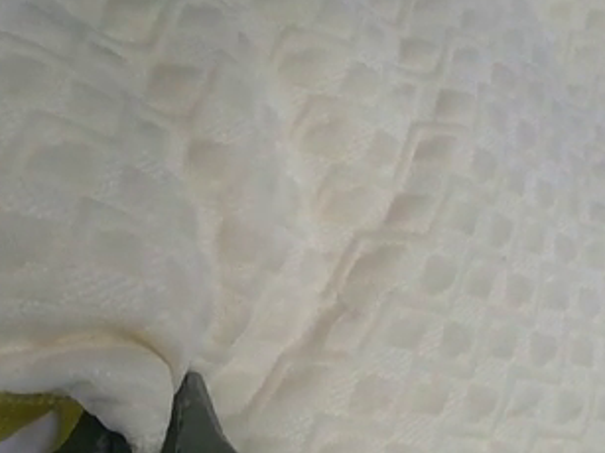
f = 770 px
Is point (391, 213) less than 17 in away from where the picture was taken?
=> yes
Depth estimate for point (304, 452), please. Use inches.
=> 6.3 in
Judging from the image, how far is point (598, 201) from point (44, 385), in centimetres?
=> 18.3 cm
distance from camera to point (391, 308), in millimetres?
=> 180 mm
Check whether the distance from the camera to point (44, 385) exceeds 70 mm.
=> yes
